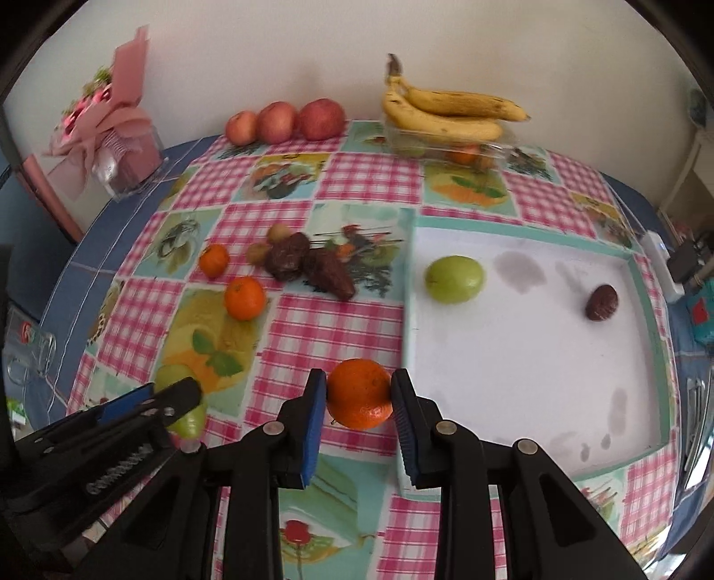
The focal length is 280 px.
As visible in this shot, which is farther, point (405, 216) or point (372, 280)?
point (405, 216)

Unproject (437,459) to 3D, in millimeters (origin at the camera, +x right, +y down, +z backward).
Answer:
(24, 45, -69)

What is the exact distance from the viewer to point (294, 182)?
1.056 feet

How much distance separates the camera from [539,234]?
0.224 meters

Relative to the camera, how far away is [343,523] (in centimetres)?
14.9

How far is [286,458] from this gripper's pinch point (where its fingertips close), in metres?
0.063

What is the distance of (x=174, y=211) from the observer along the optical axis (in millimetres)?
333

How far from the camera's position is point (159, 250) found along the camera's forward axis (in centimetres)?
29.6

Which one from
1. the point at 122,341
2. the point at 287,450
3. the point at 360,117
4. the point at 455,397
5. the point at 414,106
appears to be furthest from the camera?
the point at 360,117

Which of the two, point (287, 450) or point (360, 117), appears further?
point (360, 117)

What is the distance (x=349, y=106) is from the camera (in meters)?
0.397

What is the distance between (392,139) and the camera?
0.306 metres

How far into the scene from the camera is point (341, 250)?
0.265 metres

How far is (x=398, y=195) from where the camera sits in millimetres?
289

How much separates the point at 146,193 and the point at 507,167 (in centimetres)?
64.2

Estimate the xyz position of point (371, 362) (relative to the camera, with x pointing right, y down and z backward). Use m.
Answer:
(0.007, 0.026, -0.128)

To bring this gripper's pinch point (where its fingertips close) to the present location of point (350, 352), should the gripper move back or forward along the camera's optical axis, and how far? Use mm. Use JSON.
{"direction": "forward", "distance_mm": 85}

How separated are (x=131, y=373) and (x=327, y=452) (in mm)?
225

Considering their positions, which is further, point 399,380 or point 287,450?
point 399,380

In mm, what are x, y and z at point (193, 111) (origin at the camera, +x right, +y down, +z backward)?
(-361, -432, -411)

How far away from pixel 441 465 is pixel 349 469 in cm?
12.9

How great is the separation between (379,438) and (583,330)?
0.707ft

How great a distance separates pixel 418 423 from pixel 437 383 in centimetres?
12.0

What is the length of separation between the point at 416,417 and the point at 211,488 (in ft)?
0.231

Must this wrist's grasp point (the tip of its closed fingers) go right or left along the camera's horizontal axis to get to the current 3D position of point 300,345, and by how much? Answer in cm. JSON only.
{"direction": "left", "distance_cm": 4.7}

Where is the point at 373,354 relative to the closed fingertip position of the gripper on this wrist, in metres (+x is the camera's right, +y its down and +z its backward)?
(0.013, 0.001, -0.083)

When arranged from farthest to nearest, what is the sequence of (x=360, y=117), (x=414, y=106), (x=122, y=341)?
(x=360, y=117) > (x=414, y=106) > (x=122, y=341)
